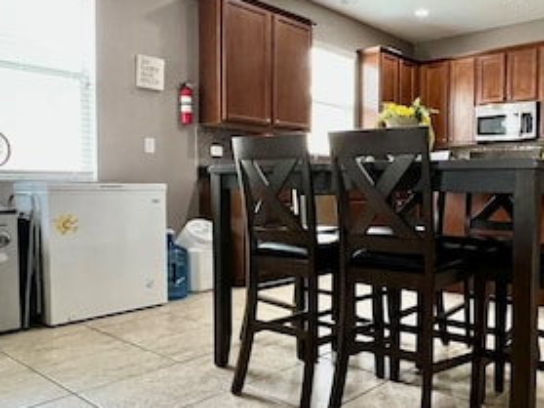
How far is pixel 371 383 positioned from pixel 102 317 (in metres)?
1.94

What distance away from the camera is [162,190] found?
367 cm

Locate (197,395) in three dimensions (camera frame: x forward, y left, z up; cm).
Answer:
(210, 26, -75)

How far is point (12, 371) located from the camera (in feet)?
8.40

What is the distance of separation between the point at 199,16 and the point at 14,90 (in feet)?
4.85

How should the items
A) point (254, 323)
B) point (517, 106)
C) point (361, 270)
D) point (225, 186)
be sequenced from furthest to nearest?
point (517, 106), point (225, 186), point (254, 323), point (361, 270)

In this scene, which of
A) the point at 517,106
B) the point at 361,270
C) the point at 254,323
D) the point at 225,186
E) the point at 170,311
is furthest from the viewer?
the point at 517,106

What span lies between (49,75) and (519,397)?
3537mm

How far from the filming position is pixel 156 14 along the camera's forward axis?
4164 millimetres

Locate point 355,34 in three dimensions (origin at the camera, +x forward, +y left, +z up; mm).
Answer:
(5738, -1005, 1947)

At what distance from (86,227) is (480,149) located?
4.19 meters

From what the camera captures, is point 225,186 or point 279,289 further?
point 279,289

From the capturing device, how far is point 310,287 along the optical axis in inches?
75.0

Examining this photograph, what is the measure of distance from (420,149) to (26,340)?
8.15 feet

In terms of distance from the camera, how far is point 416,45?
21.2 ft

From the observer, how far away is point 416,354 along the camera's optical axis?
5.05ft

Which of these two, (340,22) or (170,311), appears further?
(340,22)

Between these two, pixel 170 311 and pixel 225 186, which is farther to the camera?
pixel 170 311

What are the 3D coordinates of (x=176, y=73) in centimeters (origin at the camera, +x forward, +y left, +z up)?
(428, 68, 103)

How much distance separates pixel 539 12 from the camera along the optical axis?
4.99 metres

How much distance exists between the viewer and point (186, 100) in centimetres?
426

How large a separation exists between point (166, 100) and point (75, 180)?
0.91m

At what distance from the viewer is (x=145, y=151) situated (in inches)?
163
